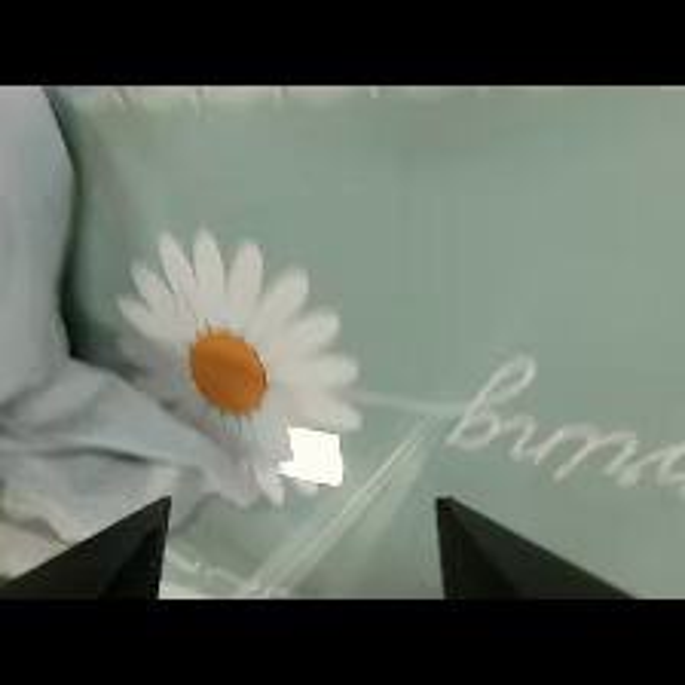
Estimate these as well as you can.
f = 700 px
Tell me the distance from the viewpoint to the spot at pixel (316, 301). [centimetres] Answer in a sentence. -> Measured from the camera, the spot at pixel (316, 301) is 26.8 centimetres away.
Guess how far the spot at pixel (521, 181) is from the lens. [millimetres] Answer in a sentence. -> The depth of the spot at pixel (521, 181) is 214 millimetres.
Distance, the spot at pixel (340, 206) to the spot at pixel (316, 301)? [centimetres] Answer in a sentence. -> Between the spot at pixel (340, 206) and the spot at pixel (316, 301), the distance is 3.8 centimetres.
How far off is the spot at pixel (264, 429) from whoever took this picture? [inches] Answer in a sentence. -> The distance between the lens and the spot at pixel (264, 429) is 12.2 inches.
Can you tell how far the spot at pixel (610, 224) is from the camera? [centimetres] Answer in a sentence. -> The spot at pixel (610, 224) is at a depth of 20.6 centimetres.
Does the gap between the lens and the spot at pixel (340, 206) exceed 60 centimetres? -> no
